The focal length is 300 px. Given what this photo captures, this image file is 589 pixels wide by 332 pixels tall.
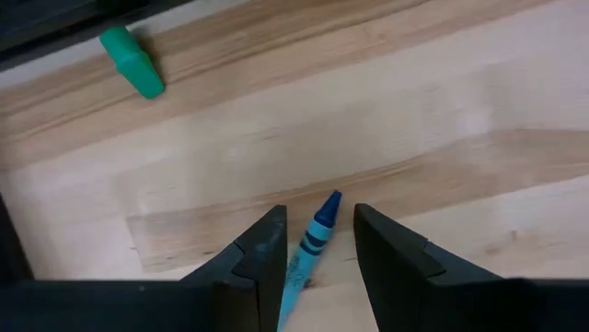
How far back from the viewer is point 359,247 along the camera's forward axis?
99mm

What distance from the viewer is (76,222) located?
0.384 ft

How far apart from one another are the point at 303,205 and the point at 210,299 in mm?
73

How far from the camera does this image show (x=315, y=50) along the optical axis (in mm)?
97

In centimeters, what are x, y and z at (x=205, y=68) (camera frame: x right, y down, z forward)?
(-3.1, -3.4, 10.1)

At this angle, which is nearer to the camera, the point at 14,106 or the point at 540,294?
the point at 540,294

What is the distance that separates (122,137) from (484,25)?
0.127 metres

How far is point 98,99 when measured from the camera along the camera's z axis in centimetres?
10.7

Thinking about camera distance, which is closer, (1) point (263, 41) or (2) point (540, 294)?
(2) point (540, 294)

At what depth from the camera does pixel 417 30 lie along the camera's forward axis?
9.3 cm

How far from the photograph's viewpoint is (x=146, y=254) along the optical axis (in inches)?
4.58

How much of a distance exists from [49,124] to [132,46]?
48 mm

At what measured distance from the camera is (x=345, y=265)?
10.9 cm

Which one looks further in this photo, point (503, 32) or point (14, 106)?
point (14, 106)

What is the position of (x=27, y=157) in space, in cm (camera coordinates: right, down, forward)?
(-10.4, -0.4, 11.4)

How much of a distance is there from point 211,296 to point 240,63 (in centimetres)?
8.3

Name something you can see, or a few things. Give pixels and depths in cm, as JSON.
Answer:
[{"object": "blue crayon", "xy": [313, 242], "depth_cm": 10.3}]

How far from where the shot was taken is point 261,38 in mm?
98
